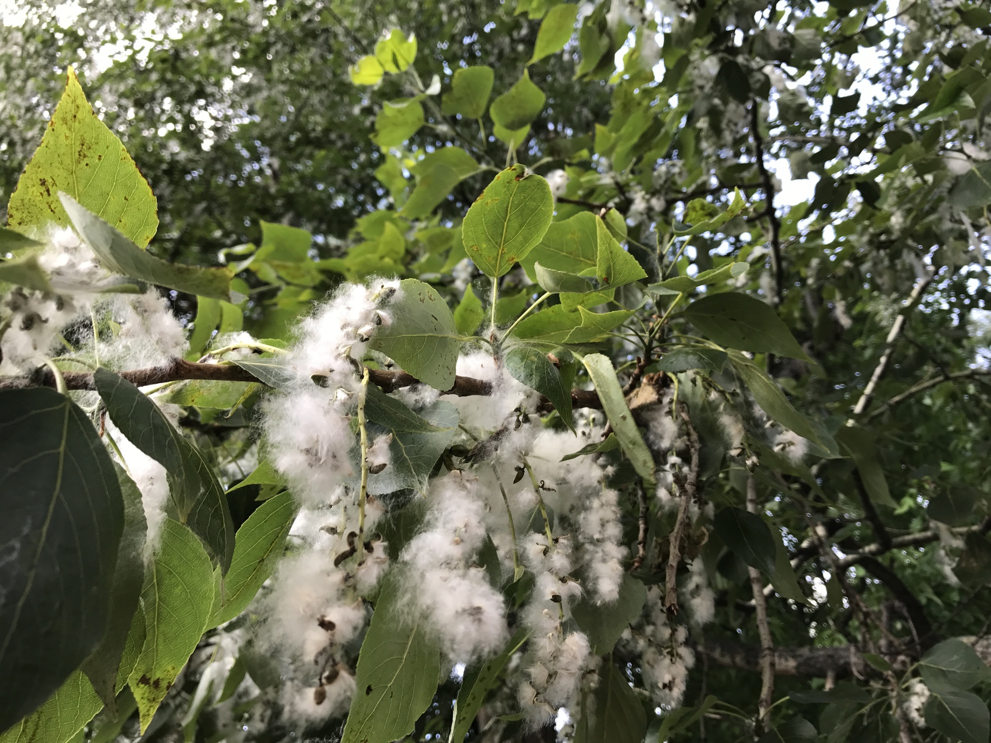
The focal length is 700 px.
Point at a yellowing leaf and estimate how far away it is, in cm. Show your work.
Position in the image: (82, 174)
Edges: (43, 136), (149, 238)
Size in the image = √((149 − 43)² + (238 − 136)²) = 147 px
Physical size ≈ 5.2 cm
Depth = focal length × physical size ÷ size in the image = 700 × 5.2 ÷ 147 = 24.8 cm
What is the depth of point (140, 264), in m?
0.199
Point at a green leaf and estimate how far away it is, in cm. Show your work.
Position in the image: (121, 595)
Edges: (103, 703), (133, 481)
Size in the image = √((133 − 103)² + (703 − 481)²) = 224 px
Physical size ≈ 7.2 cm
Depth = focal length × physical size ÷ size in the image = 700 × 7.2 ÷ 224 = 22.5 cm
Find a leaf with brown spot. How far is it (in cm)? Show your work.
Position in the image: (172, 614)
Edges: (144, 731), (187, 527)
Size in the image = √((187 − 144)² + (731 − 527)²) = 208 px
Physical size ≈ 7.5 cm
Depth = focal length × physical size ÷ size in the image = 700 × 7.5 ÷ 208 = 25.2 cm
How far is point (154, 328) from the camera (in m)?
0.251
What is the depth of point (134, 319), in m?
0.253
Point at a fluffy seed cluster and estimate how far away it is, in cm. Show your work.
Position in the image: (324, 392)
Edges: (297, 495), (356, 285)
Size in the image = √((356 − 297)² + (495 − 285)²) = 218 px
Physical size ≈ 8.0 cm
Depth = focal length × physical size ÷ size in the image = 700 × 8.0 ÷ 218 = 25.7 cm
